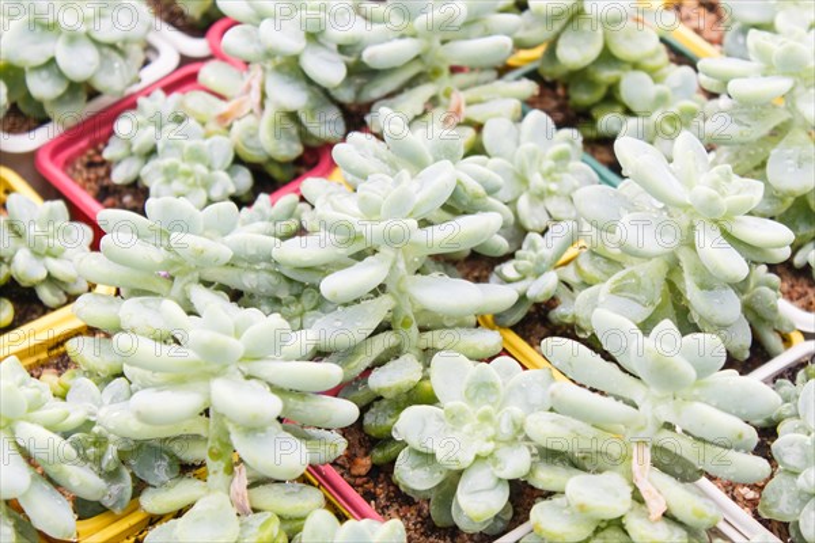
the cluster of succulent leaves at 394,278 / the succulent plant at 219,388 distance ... 5.7 cm
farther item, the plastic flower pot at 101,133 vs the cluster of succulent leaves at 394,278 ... the plastic flower pot
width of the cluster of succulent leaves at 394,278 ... 6.5 cm
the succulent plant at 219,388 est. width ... 5.9 cm
